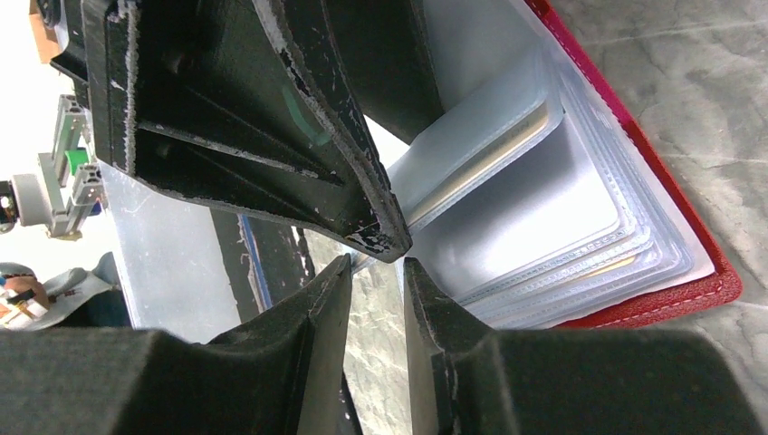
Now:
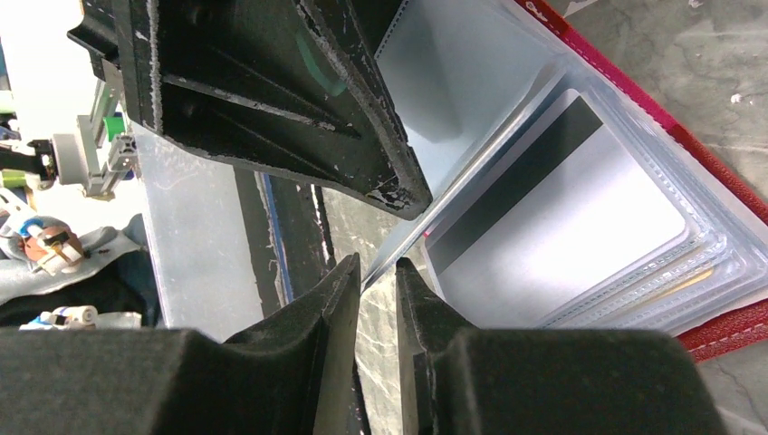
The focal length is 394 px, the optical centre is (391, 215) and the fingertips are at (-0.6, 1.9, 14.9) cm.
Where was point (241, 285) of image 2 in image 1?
[220, 309]
